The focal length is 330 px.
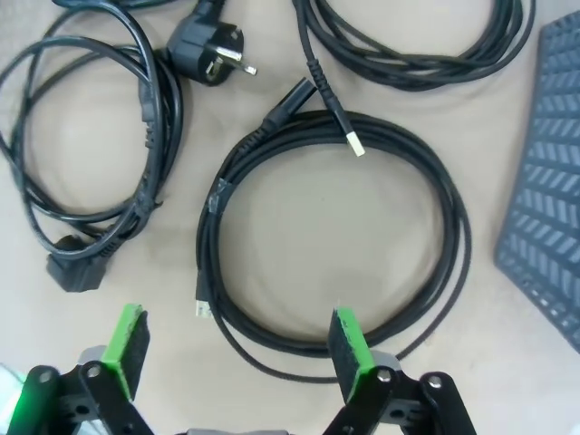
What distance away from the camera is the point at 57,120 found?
0.607 feet

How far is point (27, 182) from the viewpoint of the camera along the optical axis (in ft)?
0.623

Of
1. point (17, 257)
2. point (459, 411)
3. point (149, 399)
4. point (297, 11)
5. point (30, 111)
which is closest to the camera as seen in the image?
point (459, 411)

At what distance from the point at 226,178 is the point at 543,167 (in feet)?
0.651

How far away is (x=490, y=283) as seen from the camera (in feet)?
0.706

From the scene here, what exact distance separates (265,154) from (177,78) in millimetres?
66

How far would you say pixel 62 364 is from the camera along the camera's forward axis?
0.250m

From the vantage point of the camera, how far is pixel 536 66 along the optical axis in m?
0.169

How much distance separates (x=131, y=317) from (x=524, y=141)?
10.06 inches

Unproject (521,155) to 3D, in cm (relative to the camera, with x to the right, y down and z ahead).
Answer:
(16.3, -5.0, 18.8)

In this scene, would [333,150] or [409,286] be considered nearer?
[333,150]

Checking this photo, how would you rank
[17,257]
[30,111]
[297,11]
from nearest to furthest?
[297,11] → [30,111] → [17,257]

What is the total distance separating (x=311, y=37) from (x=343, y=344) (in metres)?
0.165

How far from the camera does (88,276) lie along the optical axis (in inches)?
7.35

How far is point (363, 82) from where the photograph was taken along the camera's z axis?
0.590 feet

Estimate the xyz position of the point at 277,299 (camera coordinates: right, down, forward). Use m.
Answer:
(-0.008, 0.050, 0.220)

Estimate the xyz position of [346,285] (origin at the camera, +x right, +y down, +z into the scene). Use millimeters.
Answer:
(38, 39, 216)

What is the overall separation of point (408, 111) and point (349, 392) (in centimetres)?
15.9

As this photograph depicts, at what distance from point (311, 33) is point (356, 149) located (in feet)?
0.256

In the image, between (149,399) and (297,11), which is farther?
(149,399)

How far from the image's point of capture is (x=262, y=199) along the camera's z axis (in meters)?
0.201

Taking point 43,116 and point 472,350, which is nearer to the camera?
point 43,116

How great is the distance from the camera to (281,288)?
0.713ft
